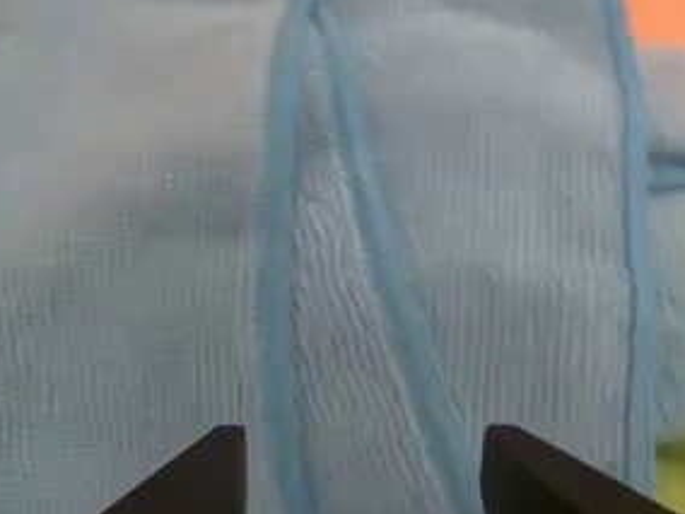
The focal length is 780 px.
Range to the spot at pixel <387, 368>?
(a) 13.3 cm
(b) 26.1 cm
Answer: a
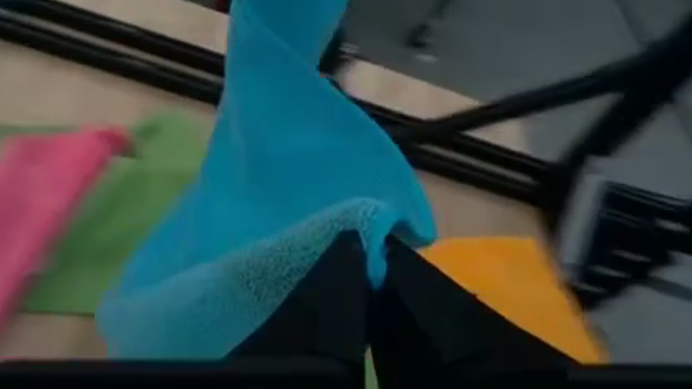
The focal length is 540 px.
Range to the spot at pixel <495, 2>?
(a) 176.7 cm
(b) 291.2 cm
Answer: b
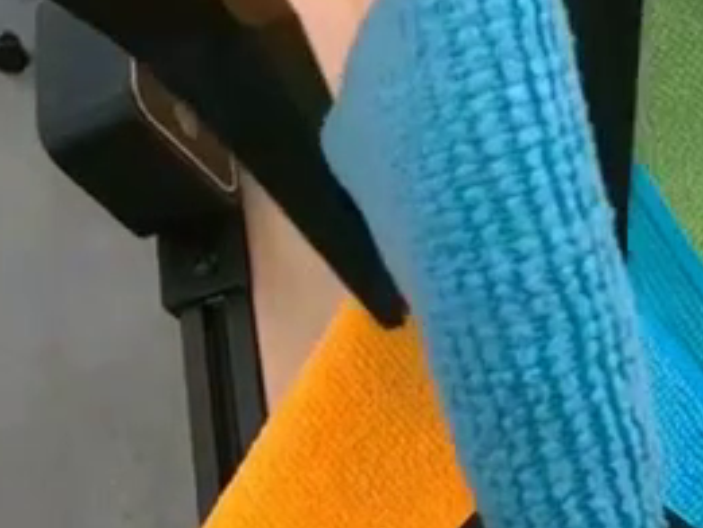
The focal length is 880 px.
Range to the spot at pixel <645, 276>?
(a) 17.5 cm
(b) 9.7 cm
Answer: a
